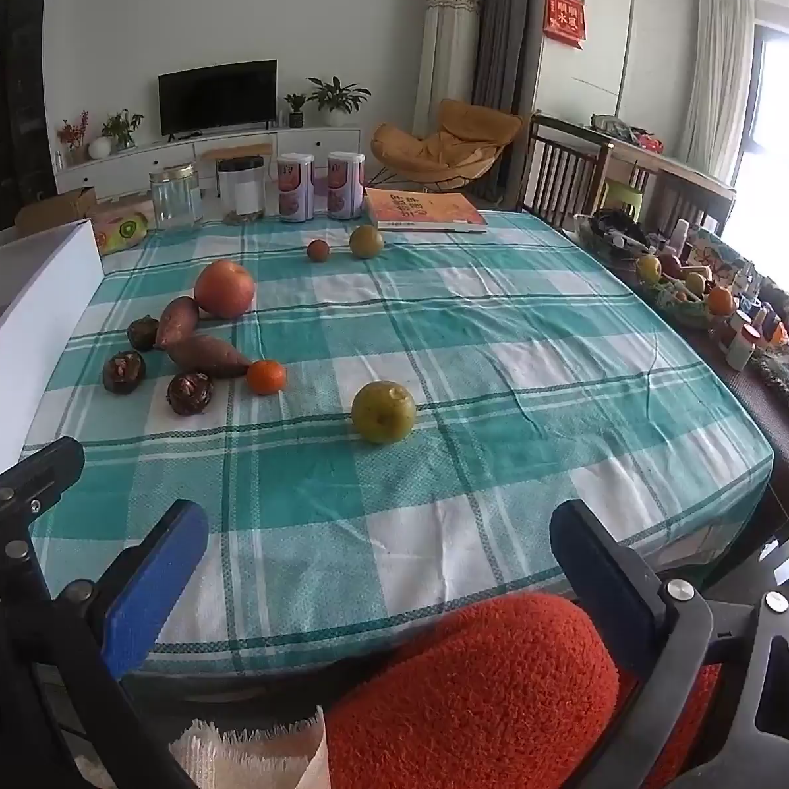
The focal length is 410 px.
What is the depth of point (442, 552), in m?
0.252
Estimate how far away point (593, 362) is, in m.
0.419
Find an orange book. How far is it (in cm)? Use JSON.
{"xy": [394, 210], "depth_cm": 66.6}
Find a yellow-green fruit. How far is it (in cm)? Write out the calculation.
Position in the image: (383, 409)
Opposite edges: (351, 411), (416, 411)
Size in the image = 416 - 351 = 65 px
Physical size ≈ 4.9 cm
Distance from the camera = focal length * physical size / size in the image = 410 * 4.9 / 65 = 30.9 cm
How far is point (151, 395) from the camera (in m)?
0.340
